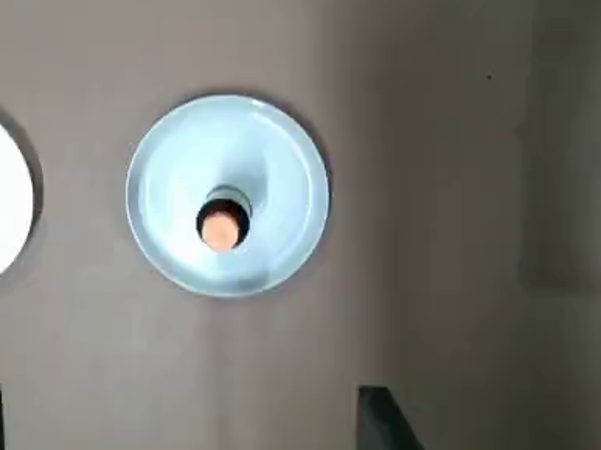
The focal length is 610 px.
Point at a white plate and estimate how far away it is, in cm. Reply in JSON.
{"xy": [224, 138], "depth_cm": 55.1}
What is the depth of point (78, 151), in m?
0.567
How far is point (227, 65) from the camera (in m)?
0.545
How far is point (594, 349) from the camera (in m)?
0.567
